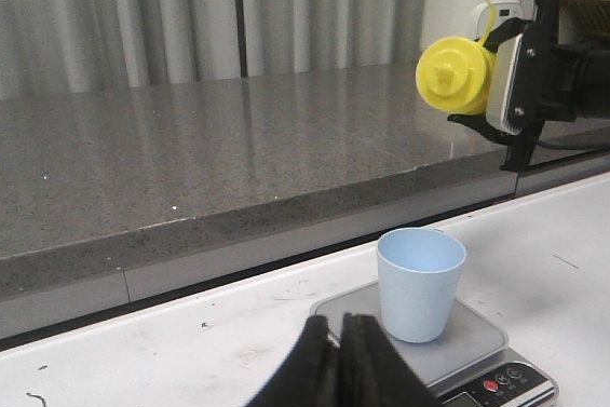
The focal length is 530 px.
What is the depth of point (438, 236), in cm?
47.7
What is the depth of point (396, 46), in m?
1.38
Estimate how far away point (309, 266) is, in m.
0.66
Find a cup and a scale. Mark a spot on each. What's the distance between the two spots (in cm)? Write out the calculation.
Cup: pixel (421, 261), depth ≈ 48.4 cm
Scale: pixel (490, 387), depth ≈ 44.8 cm
Offset across the image ≈ 11.6 cm
Depth offset = 48.4 − 44.8 = 3.6 cm
Straight-line distance = √(offset across the image² + depth offset²) = √(11.6² + 3.6²) = 12.1 cm
